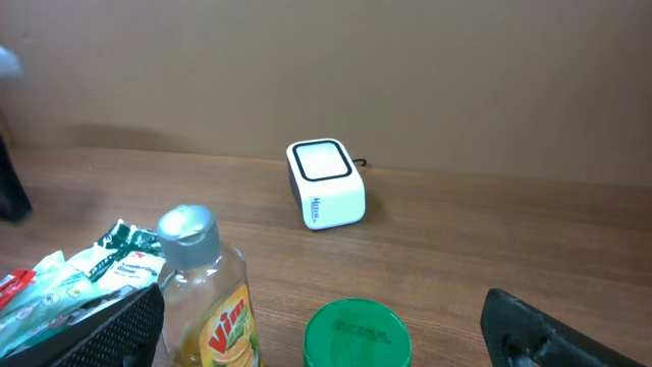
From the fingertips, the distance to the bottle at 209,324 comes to 125 millimeters.
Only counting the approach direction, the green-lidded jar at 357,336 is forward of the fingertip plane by 73 millimeters.
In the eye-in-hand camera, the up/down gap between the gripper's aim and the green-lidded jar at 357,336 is 99 millimeters down.
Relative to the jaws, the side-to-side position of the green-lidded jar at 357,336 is 21 millimeters to the right.
